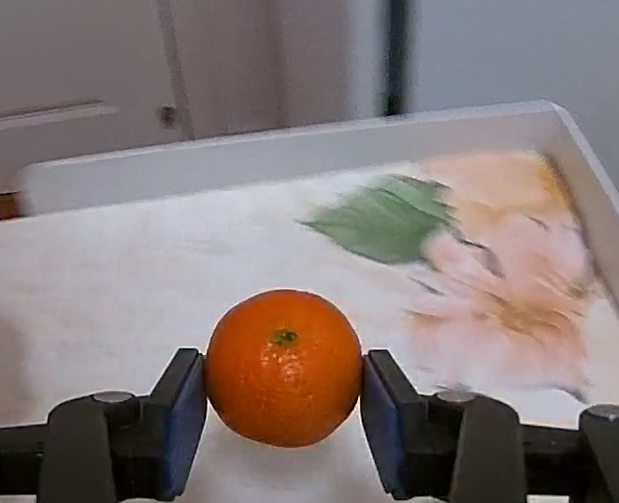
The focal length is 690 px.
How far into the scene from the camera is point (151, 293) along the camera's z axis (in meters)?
0.314

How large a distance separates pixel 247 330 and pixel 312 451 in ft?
0.456

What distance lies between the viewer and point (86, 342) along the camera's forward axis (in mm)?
296

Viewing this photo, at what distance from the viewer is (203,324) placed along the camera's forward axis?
11.87 inches

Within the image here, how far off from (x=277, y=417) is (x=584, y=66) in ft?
1.217

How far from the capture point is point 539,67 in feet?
1.352

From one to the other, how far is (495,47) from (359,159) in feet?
0.419

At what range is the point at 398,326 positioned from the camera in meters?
0.297

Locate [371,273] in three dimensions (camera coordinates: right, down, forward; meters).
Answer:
(0.028, 0.010, 0.318)

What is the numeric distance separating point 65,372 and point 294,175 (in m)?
0.144

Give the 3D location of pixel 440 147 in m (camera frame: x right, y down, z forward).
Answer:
(0.066, -0.052, 0.342)

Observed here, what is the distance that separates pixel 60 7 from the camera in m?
1.151

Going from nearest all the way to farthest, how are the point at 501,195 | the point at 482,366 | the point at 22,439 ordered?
the point at 22,439, the point at 482,366, the point at 501,195

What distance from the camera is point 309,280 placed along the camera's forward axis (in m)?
0.315

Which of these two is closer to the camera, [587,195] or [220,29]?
[587,195]

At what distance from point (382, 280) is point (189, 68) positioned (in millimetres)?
1079

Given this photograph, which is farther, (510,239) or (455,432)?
(510,239)

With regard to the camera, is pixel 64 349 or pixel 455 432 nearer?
pixel 455 432

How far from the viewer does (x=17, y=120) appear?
1.322m

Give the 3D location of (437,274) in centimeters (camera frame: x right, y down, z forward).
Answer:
(5.8, 1.1, 31.5)

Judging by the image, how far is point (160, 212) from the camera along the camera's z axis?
1.116 ft

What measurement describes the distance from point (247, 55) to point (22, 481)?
127.8 cm

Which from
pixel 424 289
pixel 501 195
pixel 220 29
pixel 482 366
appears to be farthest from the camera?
pixel 220 29
